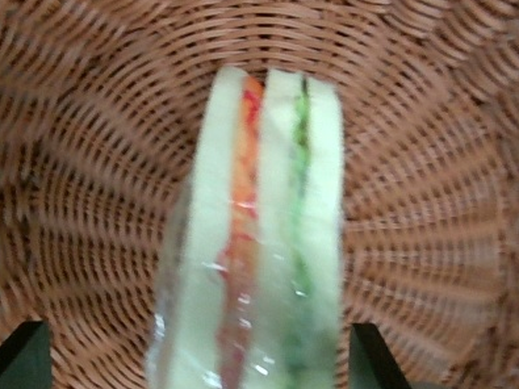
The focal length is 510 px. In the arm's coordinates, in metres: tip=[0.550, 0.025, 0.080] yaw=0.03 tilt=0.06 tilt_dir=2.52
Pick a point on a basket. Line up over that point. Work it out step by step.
Basket: pixel (488, 74)
Going straight down, the gripper lands at: (203, 330)
Offset right in the picture ≈ 0.110 m
Offset up in the picture ≈ 0.082 m
Picture right, in the arm's axes = (cos(yaw), sin(yaw)) = (cos(0.03), sin(0.03)) = (1.000, 0.030)
Picture up, in the arm's axes = (-sin(yaw), cos(yaw)) = (-0.030, 1.000)
Move = offset right × picture right + offset up × picture up = 0.110 × (1.000, 0.030) + 0.082 × (-0.030, 1.000) = (0.108, 0.085) m
Target = tip + move = (0.550, 0.025) + (0.108, 0.085) = (0.658, 0.110) m
Length of the move = √(0.108² + 0.085²) = 0.137 m
Lined up already (within 0.02 m)? 0.137 ≥ 0.02, so no
